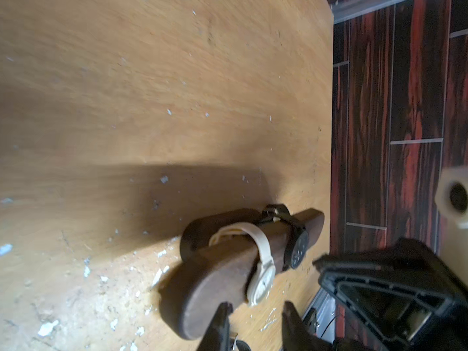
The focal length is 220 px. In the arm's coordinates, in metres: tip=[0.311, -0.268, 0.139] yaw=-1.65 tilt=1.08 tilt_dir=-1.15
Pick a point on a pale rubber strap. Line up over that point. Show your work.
Pale rubber strap: pixel (239, 229)
Where the gripper would land: (185, 287)
Error right in the picture ≈ 0.064 m
Error up in the picture ≈ 0.016 m
Picture right, in the arm's axes = (cos(yaw), sin(yaw)) = (cos(-1.65), sin(-1.65)) = (-0.079, -0.997)
Picture up, in the arm's axes = (-sin(yaw), cos(yaw)) = (0.997, -0.079)
Move = error right × picture right + error up × picture up = 0.064 × (-0.079, -0.997) + 0.016 × (0.997, -0.079) = (0.011, -0.065) m
Goal = tip + move = (0.311, -0.268) + (0.011, -0.065) = (0.322, -0.333) m
Length of the move = √(0.011² + (-0.065)²) = 0.066 m
Already lined up (within 0.02 m)? 0.066 ≥ 0.02, so no
